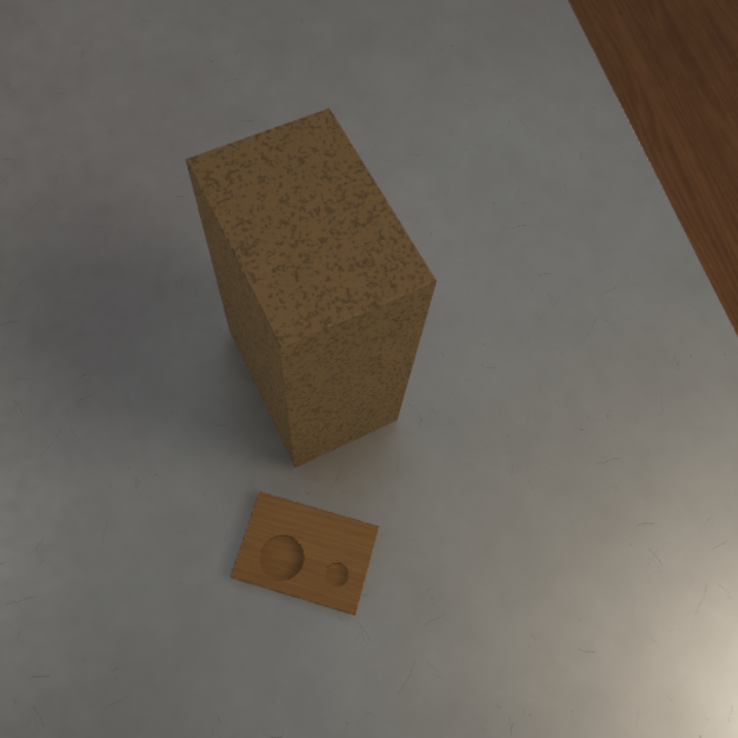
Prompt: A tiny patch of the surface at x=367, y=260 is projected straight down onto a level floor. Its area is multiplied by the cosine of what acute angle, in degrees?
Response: 0

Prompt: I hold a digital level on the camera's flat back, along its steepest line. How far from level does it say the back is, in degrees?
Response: 23

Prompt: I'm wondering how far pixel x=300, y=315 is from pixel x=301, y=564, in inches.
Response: 9.6

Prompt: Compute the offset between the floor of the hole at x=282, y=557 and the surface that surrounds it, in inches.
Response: 0.2

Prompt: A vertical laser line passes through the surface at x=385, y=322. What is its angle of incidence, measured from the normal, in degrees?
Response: 90

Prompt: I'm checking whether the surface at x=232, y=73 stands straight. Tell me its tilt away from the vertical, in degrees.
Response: 90

